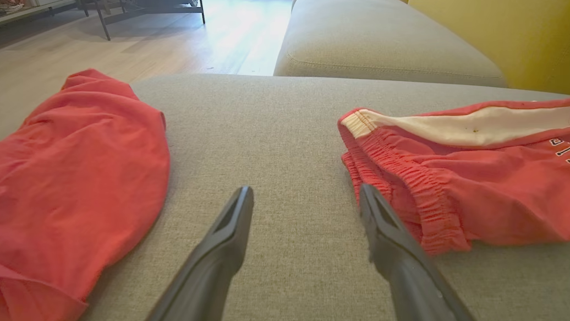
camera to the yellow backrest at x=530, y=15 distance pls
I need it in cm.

52.2

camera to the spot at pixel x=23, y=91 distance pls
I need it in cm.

111.5

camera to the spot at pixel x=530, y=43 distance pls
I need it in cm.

51.9

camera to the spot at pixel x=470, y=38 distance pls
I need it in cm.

72.1

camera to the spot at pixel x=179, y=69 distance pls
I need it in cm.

127.1

